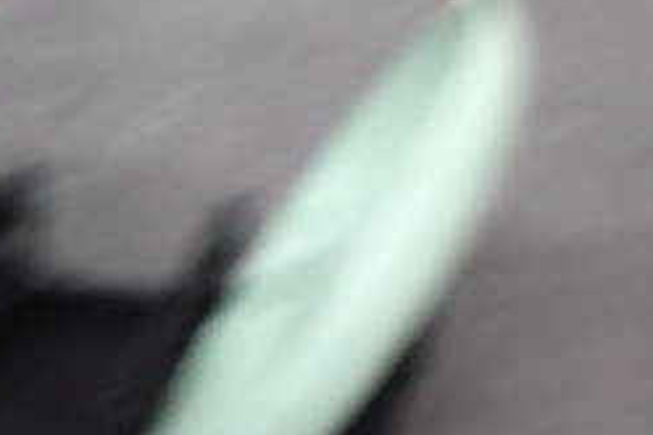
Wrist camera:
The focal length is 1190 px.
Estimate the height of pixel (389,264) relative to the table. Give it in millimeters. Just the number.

152

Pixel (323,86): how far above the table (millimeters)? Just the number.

0

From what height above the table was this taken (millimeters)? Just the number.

344

